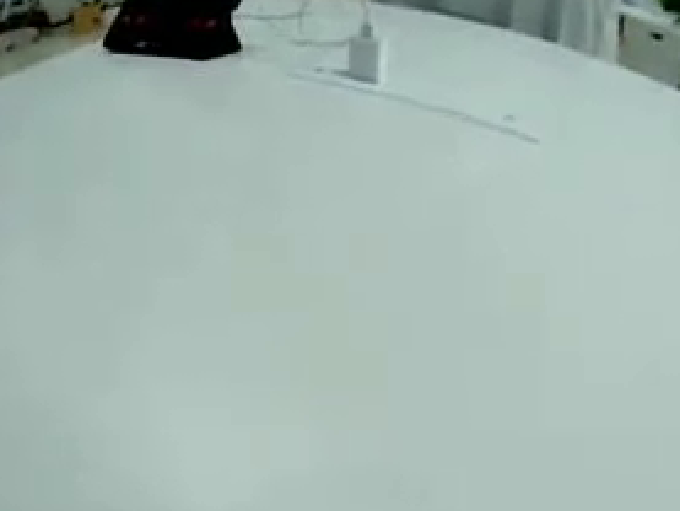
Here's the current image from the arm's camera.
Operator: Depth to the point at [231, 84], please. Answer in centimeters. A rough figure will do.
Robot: About 55 cm
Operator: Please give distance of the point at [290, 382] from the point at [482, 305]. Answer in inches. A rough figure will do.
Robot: About 5 in
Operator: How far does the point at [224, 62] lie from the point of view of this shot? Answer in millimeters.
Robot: About 623 mm
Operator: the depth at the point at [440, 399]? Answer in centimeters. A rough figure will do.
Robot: About 23 cm
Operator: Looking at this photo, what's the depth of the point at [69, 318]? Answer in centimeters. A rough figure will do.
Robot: About 26 cm
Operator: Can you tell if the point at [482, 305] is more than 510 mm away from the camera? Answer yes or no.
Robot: No
